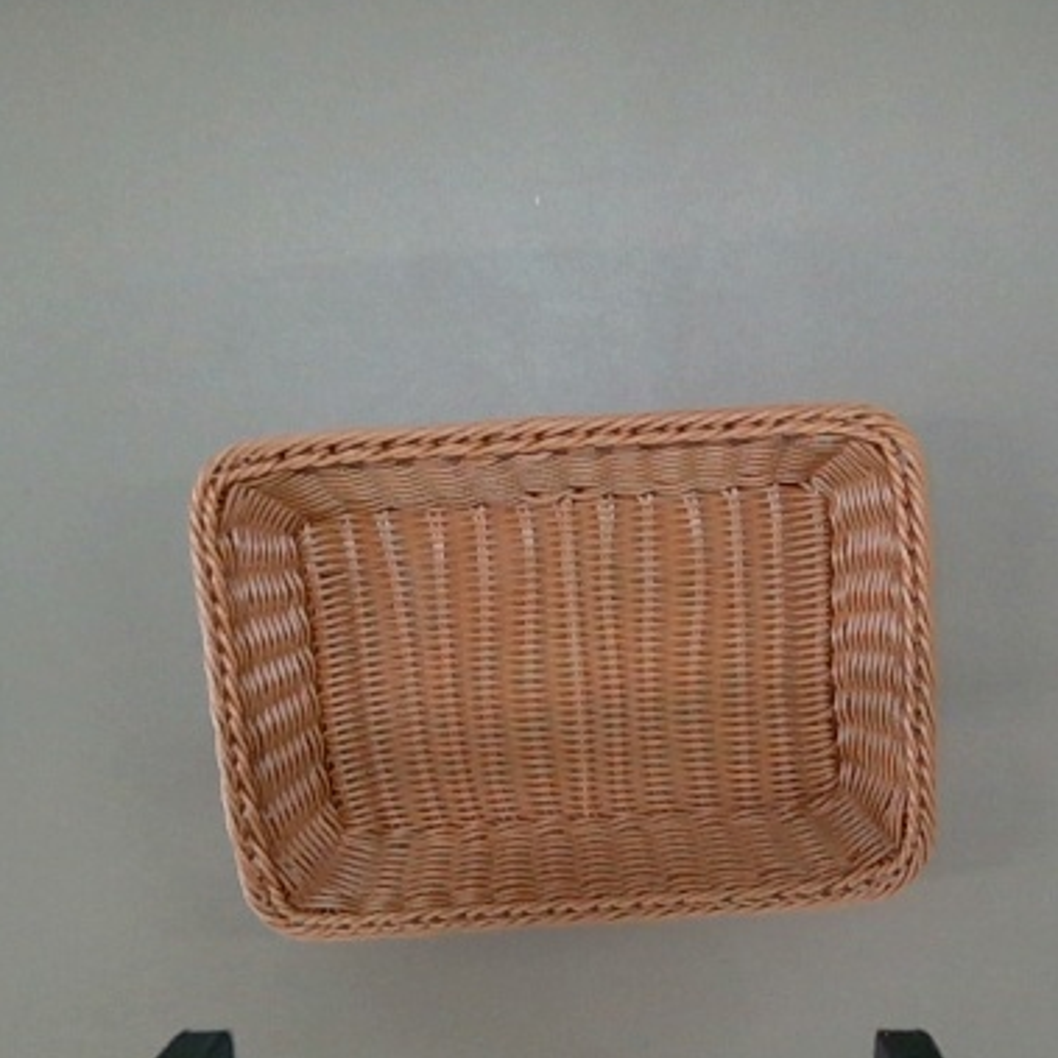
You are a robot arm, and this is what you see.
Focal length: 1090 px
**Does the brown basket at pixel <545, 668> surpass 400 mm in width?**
No.

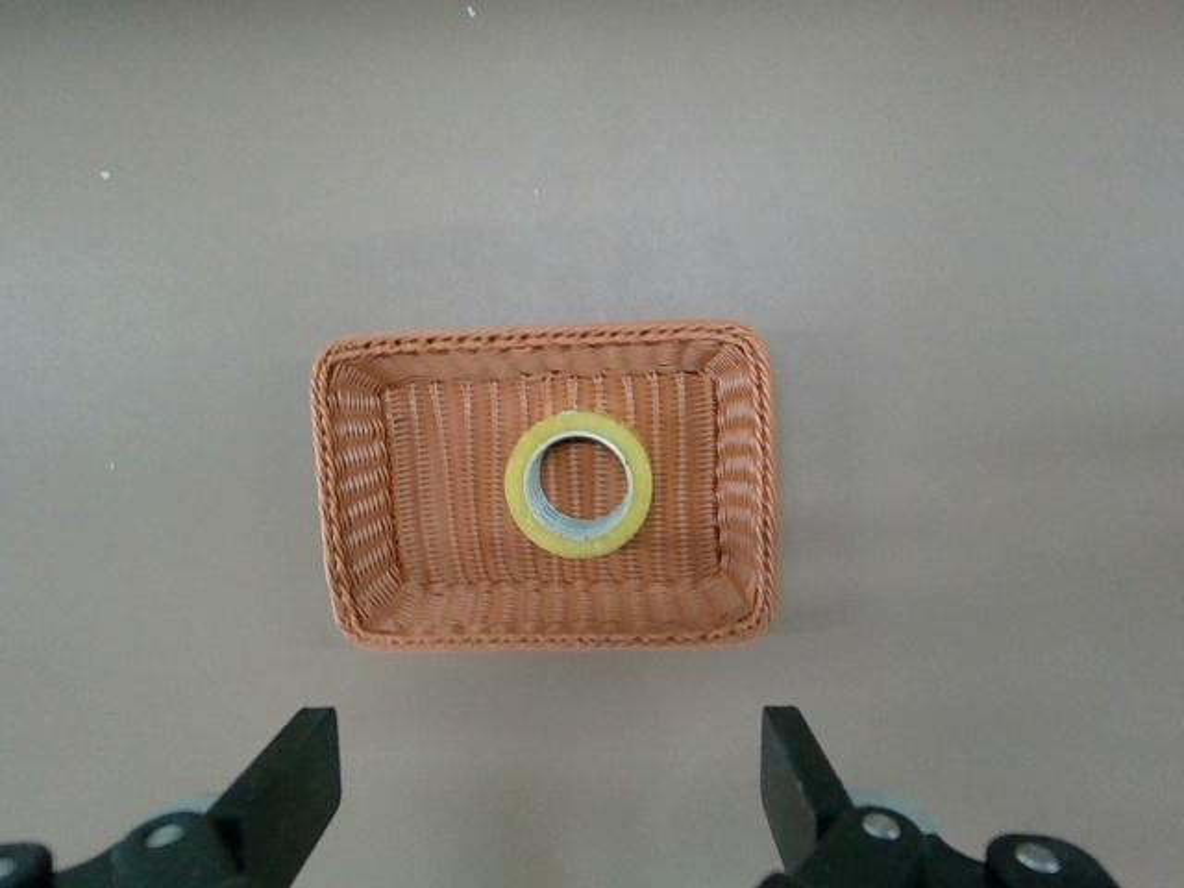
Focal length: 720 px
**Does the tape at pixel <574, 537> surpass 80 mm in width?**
Yes.

